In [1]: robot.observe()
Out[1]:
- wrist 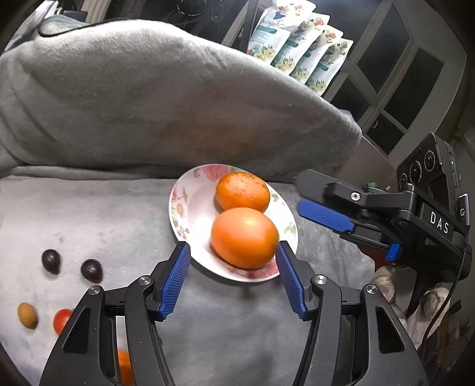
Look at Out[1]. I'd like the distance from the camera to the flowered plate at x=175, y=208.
approximately 197 mm

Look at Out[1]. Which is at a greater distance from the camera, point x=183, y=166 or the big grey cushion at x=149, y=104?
point x=183, y=166

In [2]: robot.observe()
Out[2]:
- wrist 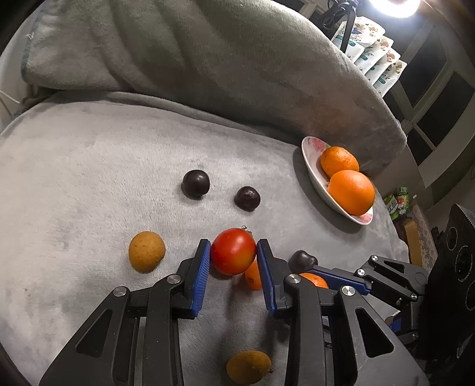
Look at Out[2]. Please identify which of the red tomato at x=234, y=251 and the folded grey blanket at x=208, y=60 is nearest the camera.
the red tomato

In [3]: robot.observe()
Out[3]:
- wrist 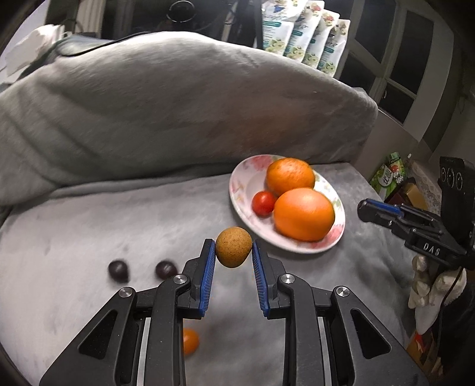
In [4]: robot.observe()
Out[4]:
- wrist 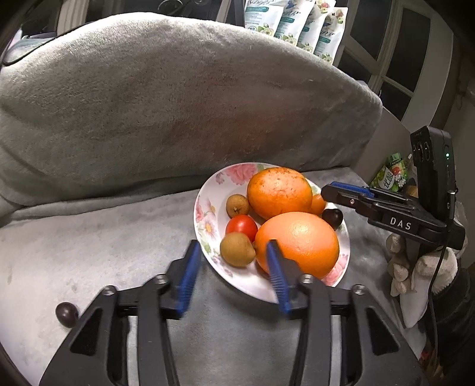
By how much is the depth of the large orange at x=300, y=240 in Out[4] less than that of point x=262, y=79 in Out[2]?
67 mm

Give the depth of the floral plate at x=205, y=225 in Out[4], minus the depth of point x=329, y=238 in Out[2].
-42 mm

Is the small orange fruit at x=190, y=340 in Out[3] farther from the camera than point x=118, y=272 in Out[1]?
no

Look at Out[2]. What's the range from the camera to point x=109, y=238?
approximately 106 mm

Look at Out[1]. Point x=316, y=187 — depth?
approximately 104 mm

